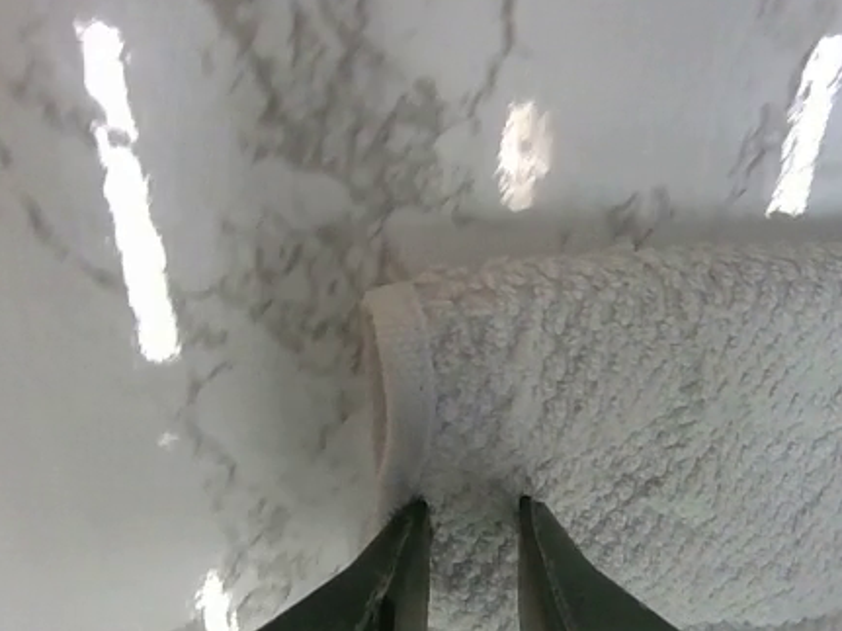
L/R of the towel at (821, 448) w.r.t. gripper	right
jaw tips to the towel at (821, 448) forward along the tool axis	1.7 centimeters
